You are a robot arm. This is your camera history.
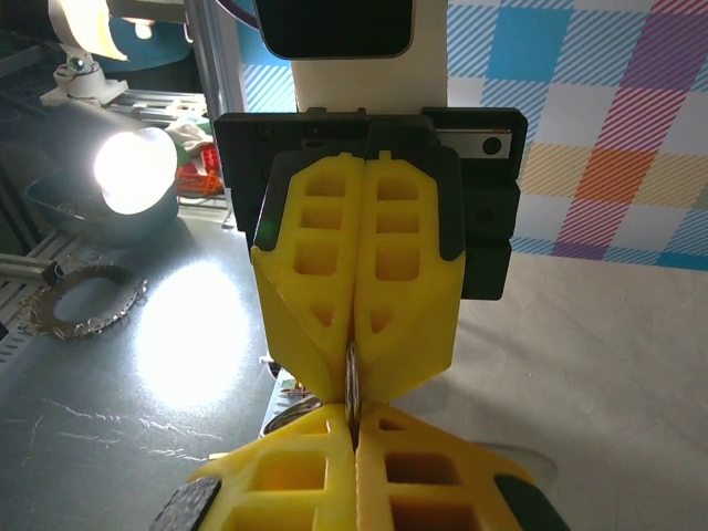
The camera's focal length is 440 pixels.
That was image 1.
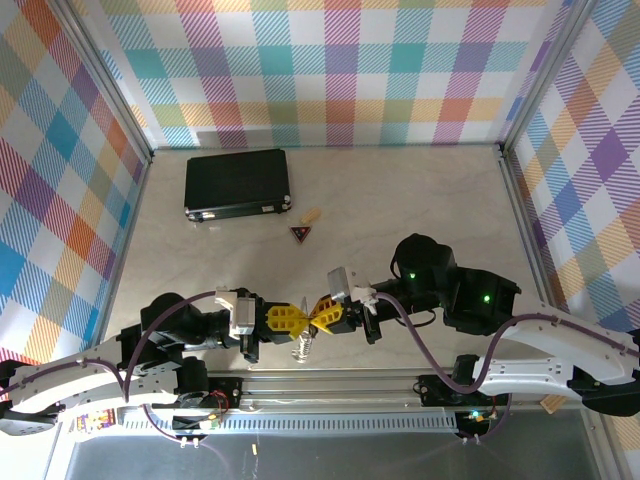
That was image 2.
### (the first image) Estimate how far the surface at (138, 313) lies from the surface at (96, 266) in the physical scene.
135 millimetres

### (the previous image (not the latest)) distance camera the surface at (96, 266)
666 millimetres

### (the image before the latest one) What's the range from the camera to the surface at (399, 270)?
102 millimetres

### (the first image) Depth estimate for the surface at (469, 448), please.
71 millimetres

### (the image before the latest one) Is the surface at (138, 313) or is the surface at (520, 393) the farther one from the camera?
The surface at (138, 313)

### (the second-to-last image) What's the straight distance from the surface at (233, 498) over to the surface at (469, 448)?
37 millimetres

